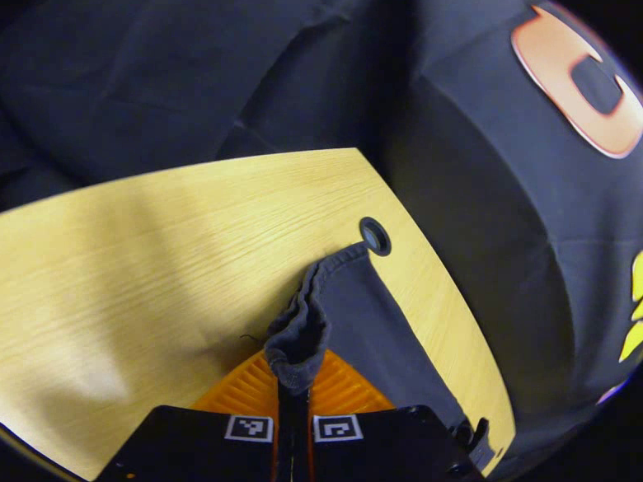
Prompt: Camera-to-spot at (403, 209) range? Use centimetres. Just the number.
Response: 37.8

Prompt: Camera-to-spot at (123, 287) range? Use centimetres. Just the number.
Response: 11.5

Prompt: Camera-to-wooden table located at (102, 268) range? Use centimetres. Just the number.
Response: 11.1

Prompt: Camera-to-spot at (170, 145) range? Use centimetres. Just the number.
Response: 29.3

